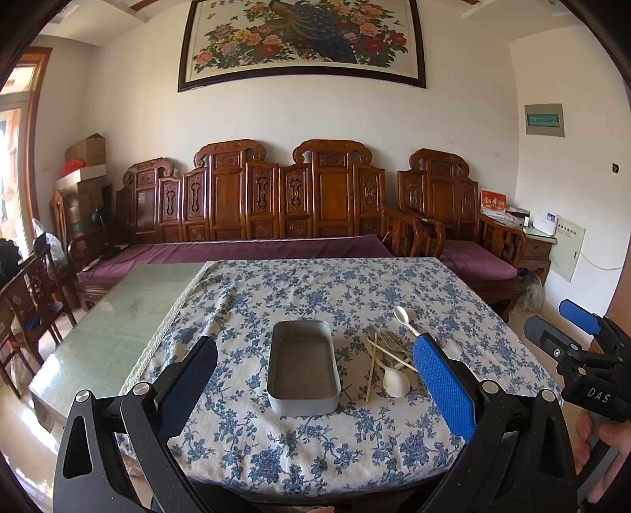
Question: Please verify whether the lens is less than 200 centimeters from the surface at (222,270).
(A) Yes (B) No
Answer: (A) Yes

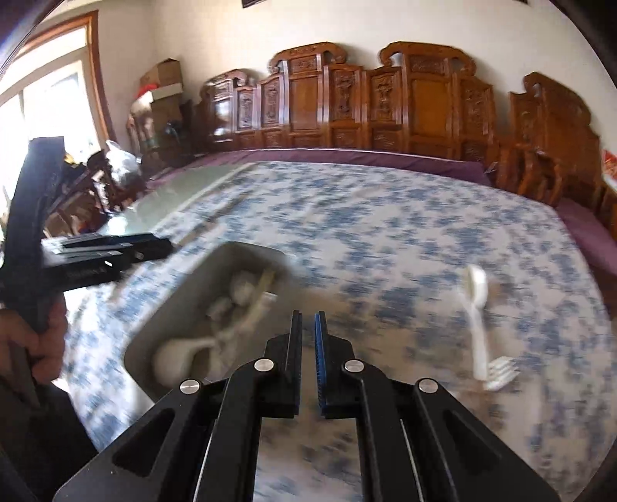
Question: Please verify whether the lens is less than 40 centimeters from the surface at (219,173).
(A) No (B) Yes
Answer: (A) No

